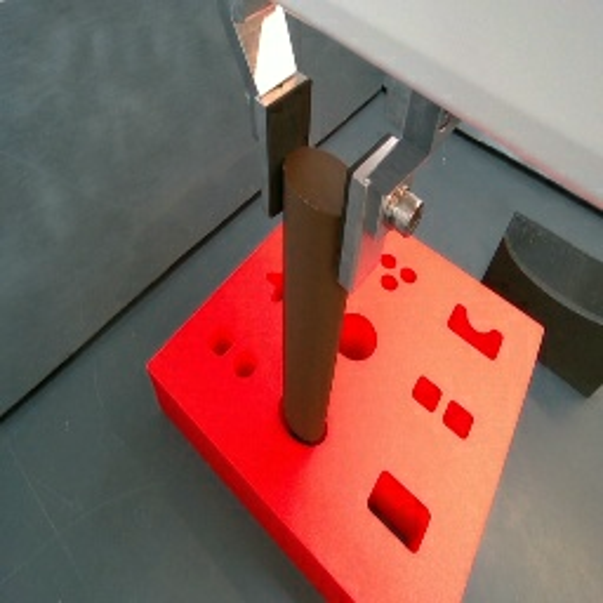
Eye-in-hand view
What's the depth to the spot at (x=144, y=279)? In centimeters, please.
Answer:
Its depth is about 35.7cm.
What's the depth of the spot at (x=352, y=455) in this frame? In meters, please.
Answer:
Its depth is about 0.244m.
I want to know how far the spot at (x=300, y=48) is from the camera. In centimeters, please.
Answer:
The depth is 47.4cm.
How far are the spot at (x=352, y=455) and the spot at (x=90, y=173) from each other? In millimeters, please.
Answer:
Close to 288mm.
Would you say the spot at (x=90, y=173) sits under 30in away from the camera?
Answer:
Yes.
